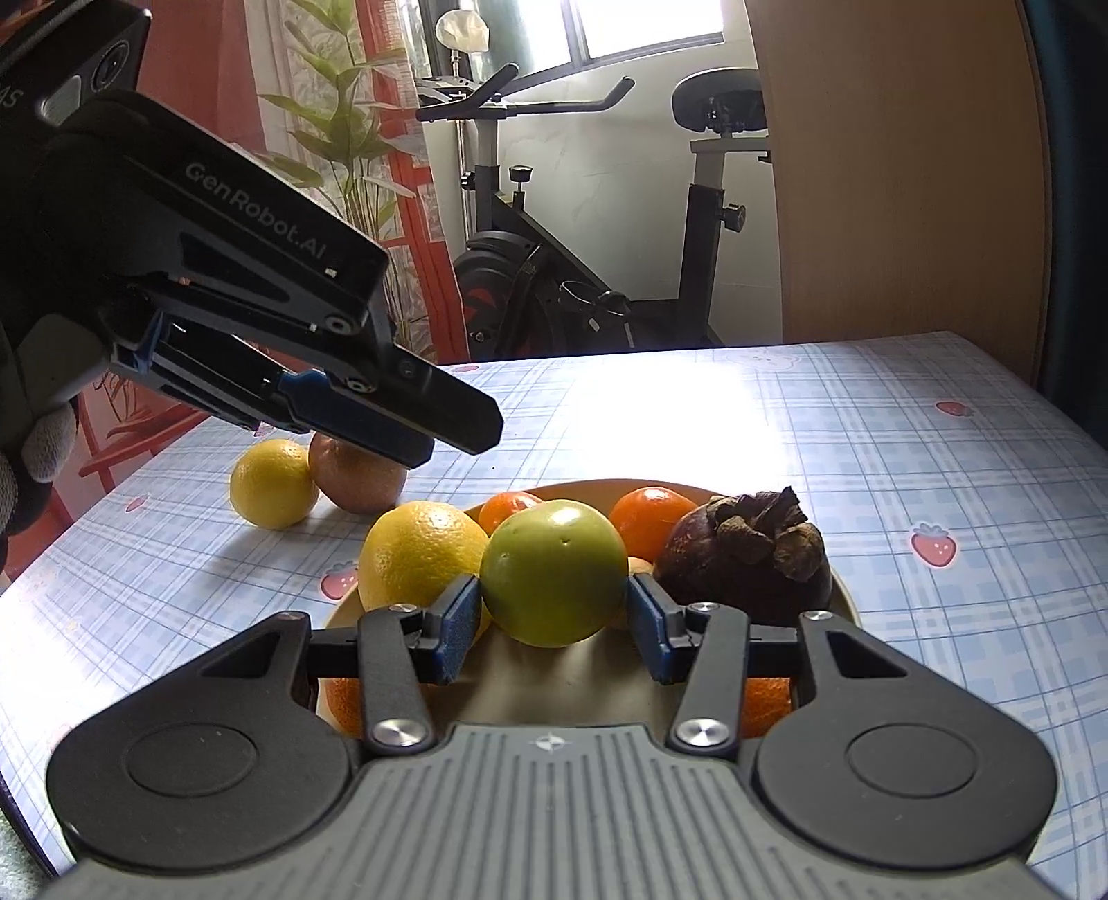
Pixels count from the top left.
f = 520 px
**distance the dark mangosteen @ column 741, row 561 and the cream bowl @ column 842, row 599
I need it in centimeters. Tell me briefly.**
Estimated: 4.5 cm.

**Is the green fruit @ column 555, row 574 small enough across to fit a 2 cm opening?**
No

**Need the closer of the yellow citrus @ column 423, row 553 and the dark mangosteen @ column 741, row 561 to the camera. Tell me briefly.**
The dark mangosteen is nearer the lens.

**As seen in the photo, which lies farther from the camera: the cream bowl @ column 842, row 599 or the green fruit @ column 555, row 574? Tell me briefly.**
the cream bowl

